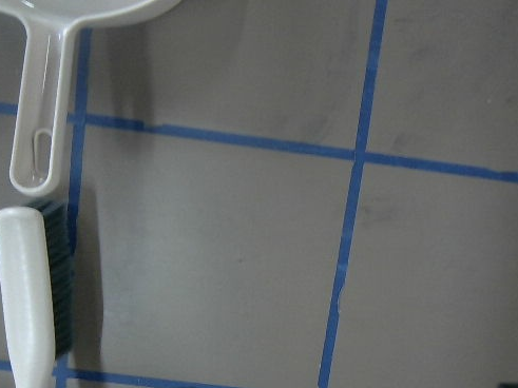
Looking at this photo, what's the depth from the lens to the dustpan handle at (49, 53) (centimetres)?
37.1 centimetres

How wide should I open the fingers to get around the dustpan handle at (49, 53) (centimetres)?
3.8 centimetres

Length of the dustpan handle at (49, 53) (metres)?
0.132 metres

